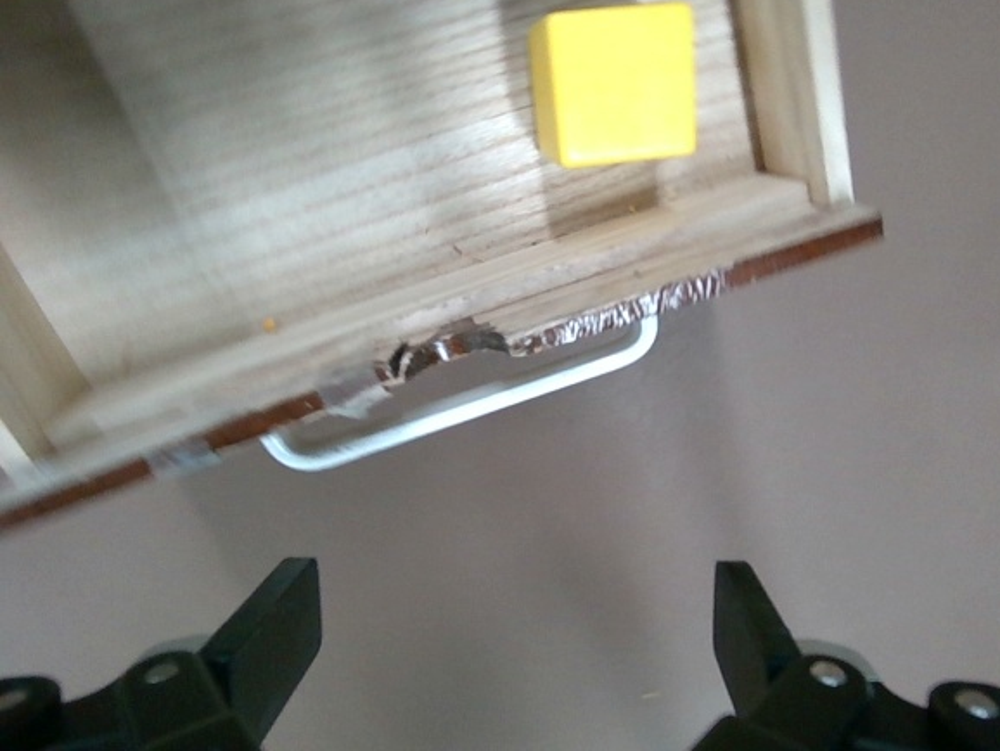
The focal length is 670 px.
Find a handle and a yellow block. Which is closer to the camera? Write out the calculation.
Handle: at (424, 421), depth ≈ 27.7 cm
Yellow block: at (613, 68), depth ≈ 22.0 cm
Comparison: 22.0 < 27.7
Closer to the camera: yellow block
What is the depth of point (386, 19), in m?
0.25
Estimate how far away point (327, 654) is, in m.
0.46
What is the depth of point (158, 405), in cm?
24.7
